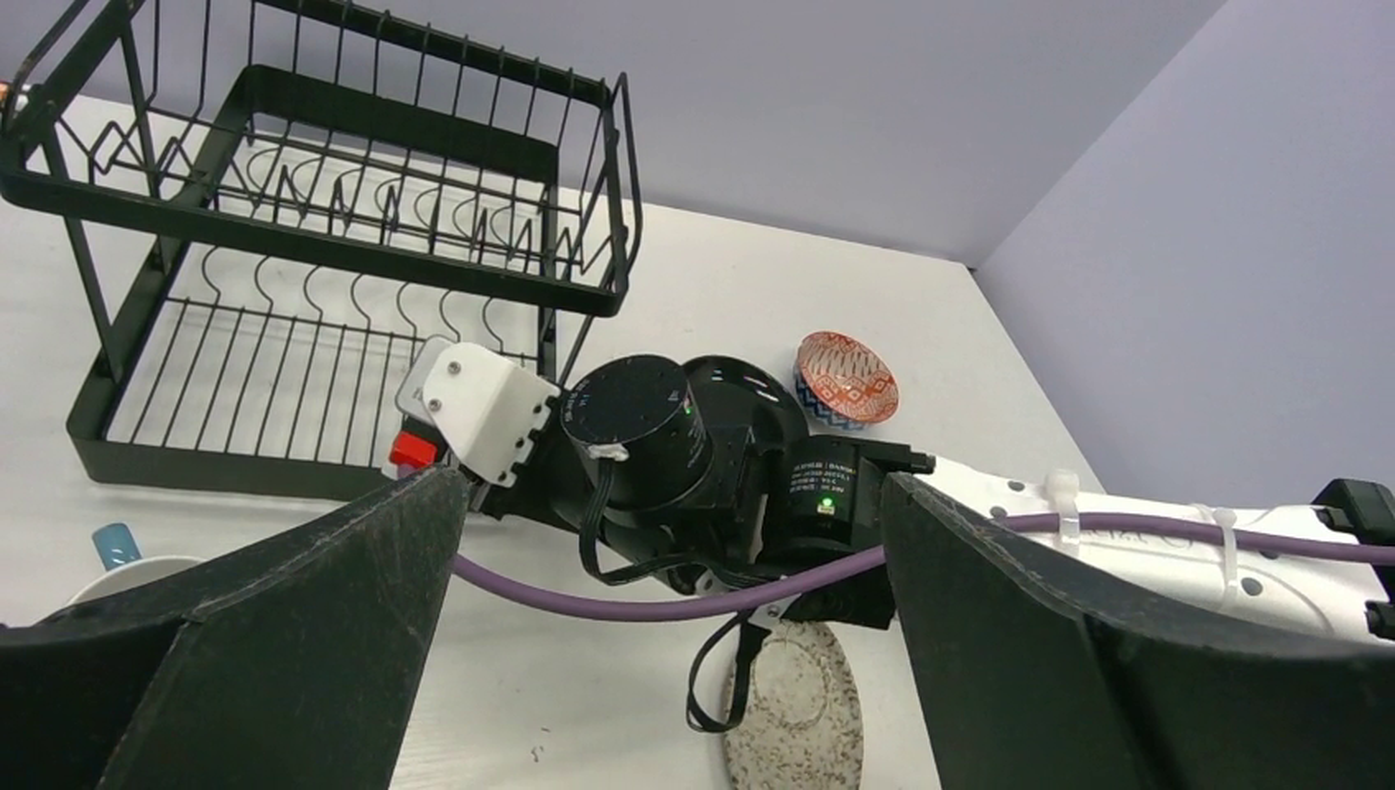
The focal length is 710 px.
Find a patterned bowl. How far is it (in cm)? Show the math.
Location: (844, 382)
Endpoints: (797, 359), (895, 409)
Apparent span = sqrt((895 - 797)^2 + (409 - 359)^2) = 110 px
Real span: about 11.4 cm
Depth = focal length * real span / apparent span = 710 * 11.4 / 110 = 73.6 cm
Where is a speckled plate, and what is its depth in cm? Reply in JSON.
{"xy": [792, 748], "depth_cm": 51.6}
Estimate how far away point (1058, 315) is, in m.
1.001
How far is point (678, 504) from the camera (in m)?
0.305
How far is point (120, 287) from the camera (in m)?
0.529
